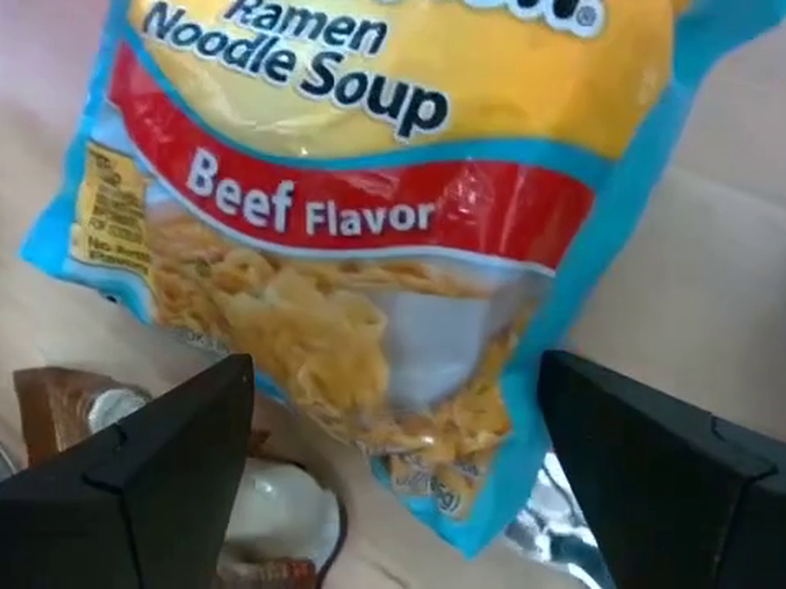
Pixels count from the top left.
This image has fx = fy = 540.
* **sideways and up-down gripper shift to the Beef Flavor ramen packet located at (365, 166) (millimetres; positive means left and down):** (9, -44)
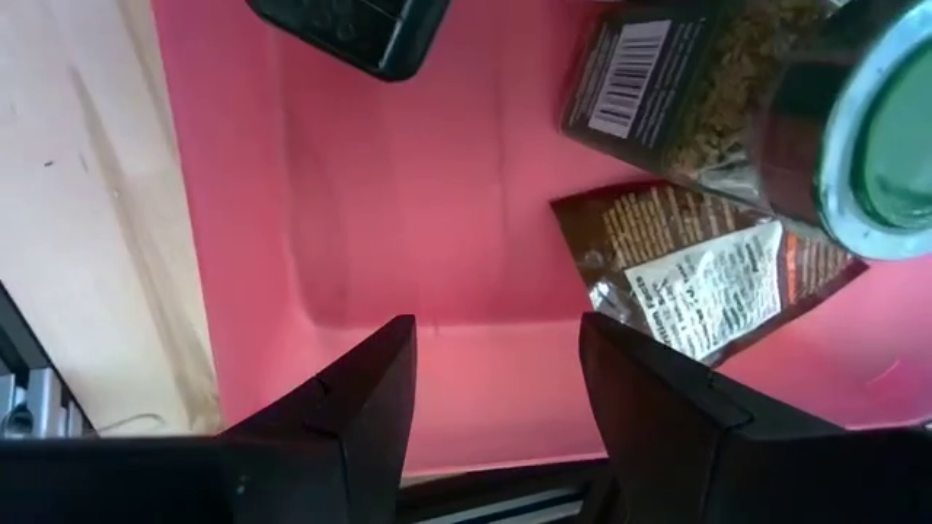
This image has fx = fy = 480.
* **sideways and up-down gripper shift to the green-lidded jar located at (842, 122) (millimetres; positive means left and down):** (-47, -50)
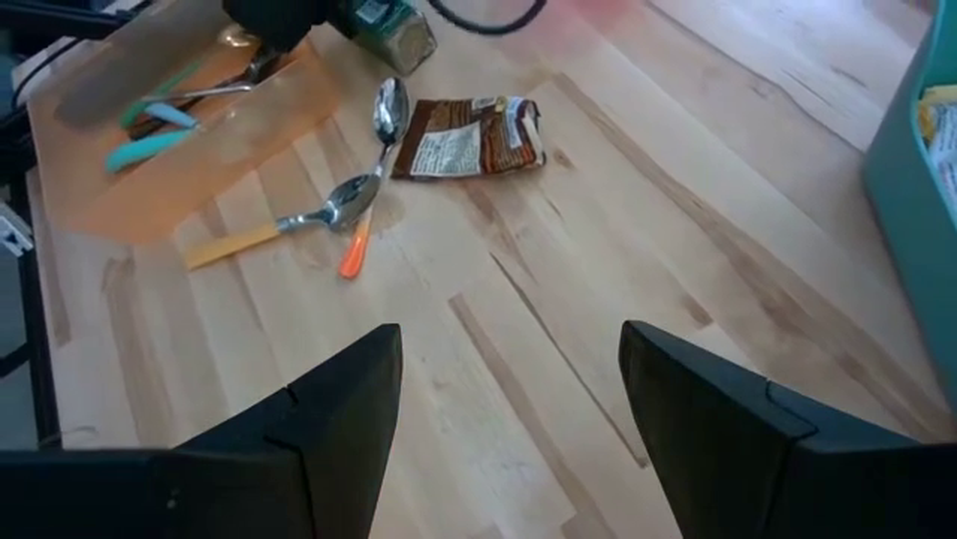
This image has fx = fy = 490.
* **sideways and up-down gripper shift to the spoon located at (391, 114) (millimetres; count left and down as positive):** (81, -32)
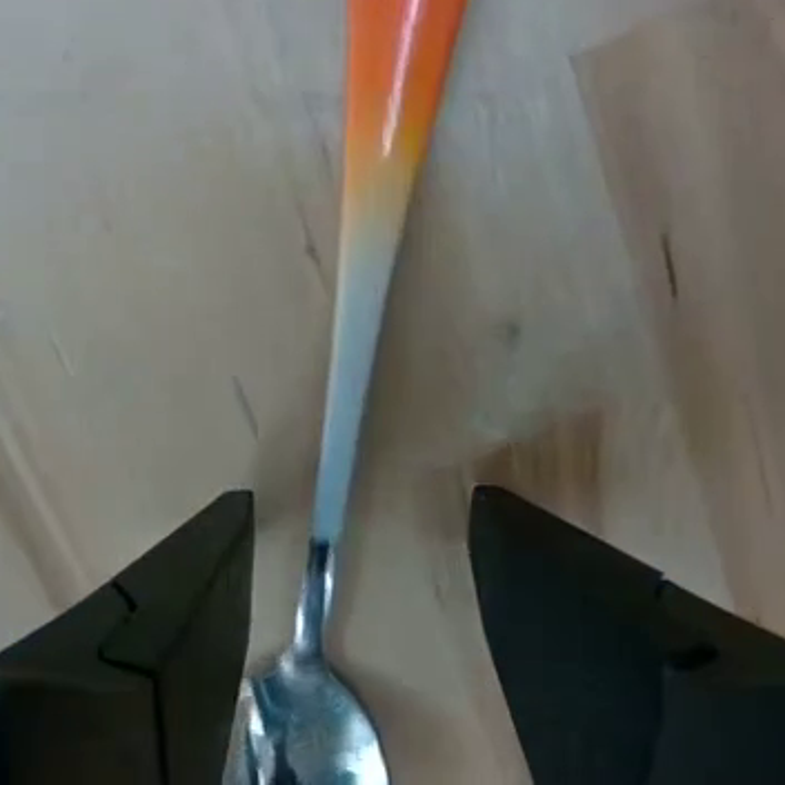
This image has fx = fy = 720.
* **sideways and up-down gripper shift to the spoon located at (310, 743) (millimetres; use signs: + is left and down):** (8, 38)
